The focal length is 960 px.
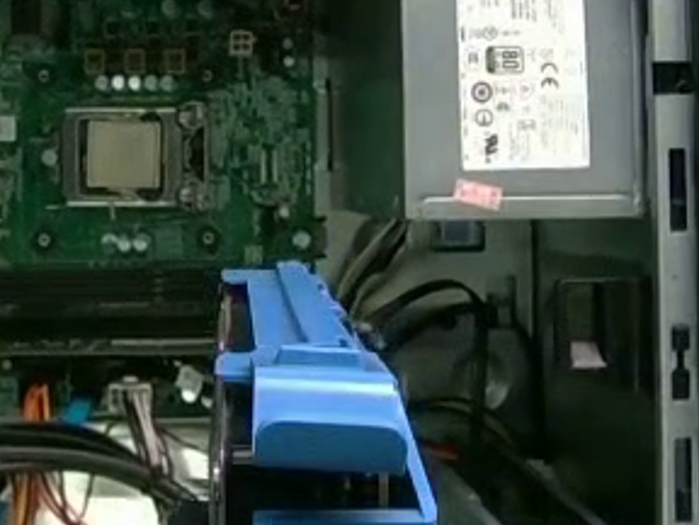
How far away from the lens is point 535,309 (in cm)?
47.8

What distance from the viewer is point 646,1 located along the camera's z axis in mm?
313

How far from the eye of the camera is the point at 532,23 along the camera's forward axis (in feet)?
1.030

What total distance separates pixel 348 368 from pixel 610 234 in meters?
0.237

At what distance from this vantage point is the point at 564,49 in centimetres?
31.6

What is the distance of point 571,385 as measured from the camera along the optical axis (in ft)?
1.399

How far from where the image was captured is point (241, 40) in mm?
424

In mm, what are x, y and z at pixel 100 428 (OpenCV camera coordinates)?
(-108, 71, 414)

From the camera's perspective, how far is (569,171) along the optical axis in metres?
0.319

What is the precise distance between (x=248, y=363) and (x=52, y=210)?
0.313 m

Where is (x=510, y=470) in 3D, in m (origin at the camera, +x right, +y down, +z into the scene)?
(0.068, 0.088, 0.433)

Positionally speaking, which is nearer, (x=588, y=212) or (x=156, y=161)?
(x=588, y=212)

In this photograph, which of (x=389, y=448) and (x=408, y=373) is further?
(x=408, y=373)

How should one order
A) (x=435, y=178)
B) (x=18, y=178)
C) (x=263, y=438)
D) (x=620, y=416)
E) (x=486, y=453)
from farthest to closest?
(x=486, y=453) → (x=18, y=178) → (x=620, y=416) → (x=435, y=178) → (x=263, y=438)

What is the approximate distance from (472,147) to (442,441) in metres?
0.191

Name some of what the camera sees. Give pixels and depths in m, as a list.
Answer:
- white sticker (523, 52): 0.314 m
- motherboard (100, 122): 0.419 m

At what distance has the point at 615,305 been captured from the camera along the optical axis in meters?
0.327

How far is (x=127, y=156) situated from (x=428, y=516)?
1.093 feet
